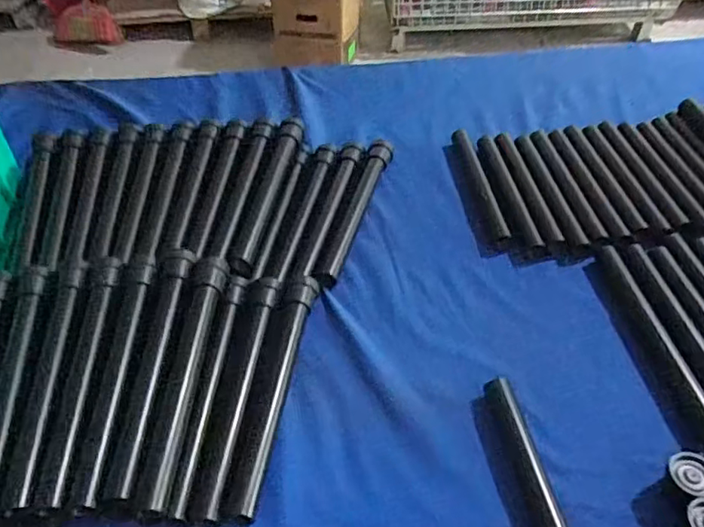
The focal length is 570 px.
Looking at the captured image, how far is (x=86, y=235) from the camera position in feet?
2.065

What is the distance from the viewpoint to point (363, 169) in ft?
2.402

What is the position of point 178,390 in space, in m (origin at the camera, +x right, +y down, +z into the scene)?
(-0.151, 0.110, 0.490)

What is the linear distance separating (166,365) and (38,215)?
0.281m

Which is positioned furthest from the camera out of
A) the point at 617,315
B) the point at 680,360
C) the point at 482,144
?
the point at 482,144

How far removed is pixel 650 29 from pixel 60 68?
2347 millimetres

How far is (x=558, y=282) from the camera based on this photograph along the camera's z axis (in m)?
0.617

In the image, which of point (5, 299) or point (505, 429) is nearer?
point (505, 429)

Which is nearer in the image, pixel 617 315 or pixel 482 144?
pixel 617 315

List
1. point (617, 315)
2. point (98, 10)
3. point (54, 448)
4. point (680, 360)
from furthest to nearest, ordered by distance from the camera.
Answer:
point (98, 10) > point (617, 315) > point (680, 360) > point (54, 448)

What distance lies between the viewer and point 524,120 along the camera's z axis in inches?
32.52

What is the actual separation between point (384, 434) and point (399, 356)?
8.3cm

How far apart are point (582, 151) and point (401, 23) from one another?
5.336 ft

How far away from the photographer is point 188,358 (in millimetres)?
513

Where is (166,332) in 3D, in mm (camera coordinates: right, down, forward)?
(-174, 65, 530)

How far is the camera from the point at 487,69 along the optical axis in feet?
3.036

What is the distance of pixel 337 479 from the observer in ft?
1.559

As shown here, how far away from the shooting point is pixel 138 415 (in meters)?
0.474

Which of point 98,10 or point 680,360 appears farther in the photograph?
point 98,10

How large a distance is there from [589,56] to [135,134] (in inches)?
29.15

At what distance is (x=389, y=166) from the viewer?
0.747 metres

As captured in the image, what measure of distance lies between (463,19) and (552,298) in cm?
185.5

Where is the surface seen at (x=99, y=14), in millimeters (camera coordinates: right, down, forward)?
(-1048, -1033, 2344)
